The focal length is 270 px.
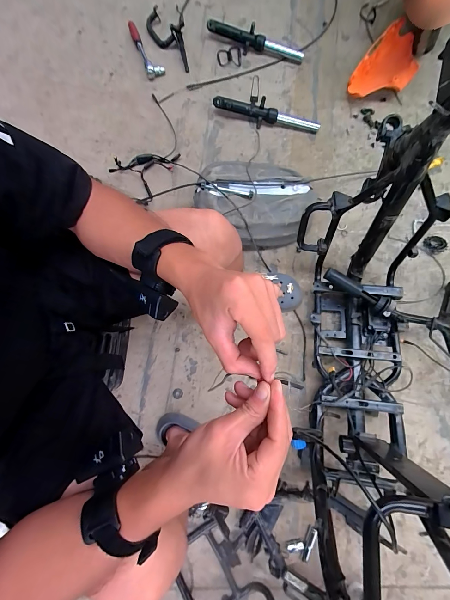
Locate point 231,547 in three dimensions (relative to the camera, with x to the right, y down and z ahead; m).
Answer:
(0.016, 0.607, 0.668)

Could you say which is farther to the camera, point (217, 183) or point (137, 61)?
point (137, 61)

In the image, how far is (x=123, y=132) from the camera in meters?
0.879

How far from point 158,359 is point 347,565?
0.691 meters

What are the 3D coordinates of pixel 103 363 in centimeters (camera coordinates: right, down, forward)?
(-23.6, 12.4, 53.0)

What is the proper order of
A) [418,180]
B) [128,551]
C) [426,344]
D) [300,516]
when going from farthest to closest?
[426,344] → [300,516] → [418,180] → [128,551]

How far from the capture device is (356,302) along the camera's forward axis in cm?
75.8

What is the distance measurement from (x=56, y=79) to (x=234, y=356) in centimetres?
116.7

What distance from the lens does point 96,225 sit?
12.57 inches

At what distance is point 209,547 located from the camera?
2.211ft

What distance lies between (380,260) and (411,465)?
1.845 ft

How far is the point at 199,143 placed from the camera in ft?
2.799

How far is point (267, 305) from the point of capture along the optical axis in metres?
0.231

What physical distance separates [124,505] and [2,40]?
4.692ft

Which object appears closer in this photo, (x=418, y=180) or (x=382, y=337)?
(x=418, y=180)

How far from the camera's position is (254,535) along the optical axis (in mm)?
663

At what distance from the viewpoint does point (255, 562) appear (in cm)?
65.3

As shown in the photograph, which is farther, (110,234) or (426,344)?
(426,344)

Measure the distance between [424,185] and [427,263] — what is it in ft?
1.217

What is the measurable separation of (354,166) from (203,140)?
484mm

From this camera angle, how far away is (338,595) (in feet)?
1.304

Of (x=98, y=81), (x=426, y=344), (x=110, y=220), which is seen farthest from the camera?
(x=98, y=81)

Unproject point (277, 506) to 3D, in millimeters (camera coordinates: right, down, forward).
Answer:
(125, 492, 647)
